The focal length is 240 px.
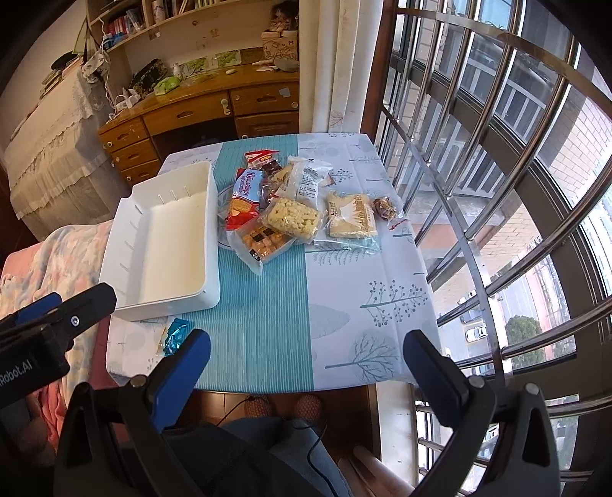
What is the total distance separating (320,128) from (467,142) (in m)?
0.445

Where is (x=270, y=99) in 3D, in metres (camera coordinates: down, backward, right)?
(-0.750, -0.871, -0.166)

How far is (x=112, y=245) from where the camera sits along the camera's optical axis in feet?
1.197

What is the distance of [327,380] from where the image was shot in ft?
1.085

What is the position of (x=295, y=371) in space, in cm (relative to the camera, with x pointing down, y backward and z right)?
(16.8, -33.9, -1.8)

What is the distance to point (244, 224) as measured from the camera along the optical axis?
41.7 cm

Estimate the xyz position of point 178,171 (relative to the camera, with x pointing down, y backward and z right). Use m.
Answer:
(-0.210, -0.445, -0.293)

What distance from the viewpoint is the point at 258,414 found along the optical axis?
0.805m

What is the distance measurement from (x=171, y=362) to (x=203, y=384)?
0.313 m

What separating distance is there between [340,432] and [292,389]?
733 millimetres

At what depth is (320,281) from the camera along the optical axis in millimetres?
410

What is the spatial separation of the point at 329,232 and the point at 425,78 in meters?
0.461

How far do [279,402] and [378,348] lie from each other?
2.390 feet

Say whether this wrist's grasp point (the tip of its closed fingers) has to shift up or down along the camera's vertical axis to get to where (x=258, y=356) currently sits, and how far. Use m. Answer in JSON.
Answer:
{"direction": "down", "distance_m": 0.112}

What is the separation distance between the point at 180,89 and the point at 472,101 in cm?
126.9

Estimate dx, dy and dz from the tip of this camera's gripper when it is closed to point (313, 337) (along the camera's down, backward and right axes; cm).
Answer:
(8.3, -23.5, 0.9)

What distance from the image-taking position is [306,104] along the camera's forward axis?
570 millimetres

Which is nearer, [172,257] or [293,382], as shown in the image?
[293,382]

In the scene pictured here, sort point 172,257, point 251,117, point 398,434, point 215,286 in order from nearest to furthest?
point 215,286
point 172,257
point 398,434
point 251,117

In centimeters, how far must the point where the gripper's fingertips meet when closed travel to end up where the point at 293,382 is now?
24.9

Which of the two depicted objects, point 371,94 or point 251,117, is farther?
point 251,117

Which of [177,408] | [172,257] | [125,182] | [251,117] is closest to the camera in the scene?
[177,408]

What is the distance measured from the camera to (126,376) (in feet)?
1.029

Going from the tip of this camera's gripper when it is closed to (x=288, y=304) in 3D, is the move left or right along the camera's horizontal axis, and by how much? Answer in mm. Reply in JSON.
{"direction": "left", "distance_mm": 31}

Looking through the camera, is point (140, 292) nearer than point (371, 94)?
Yes

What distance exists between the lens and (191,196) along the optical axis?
51.2cm

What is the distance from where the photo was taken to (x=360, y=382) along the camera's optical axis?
329 millimetres
